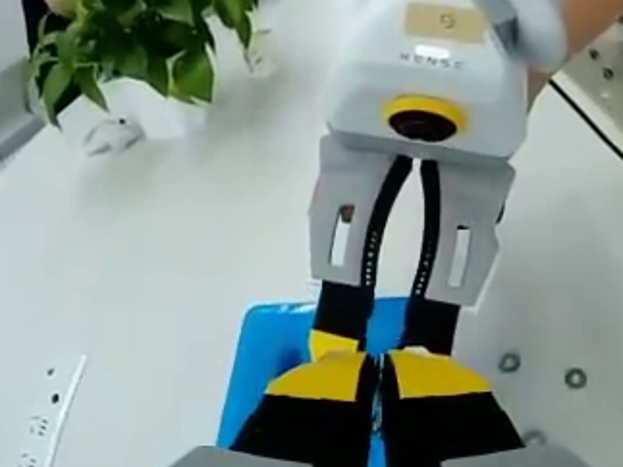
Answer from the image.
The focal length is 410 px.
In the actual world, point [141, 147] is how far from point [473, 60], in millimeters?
Somewhere around 625 millimeters.

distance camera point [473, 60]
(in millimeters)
Around 111 millimeters.

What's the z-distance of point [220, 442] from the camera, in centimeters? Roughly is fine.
It's roughly 20 centimeters from the lens.

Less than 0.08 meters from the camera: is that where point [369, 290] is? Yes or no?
No

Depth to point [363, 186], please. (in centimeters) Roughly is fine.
The depth is 17 centimeters.

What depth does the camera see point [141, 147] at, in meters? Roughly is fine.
About 0.63 meters.

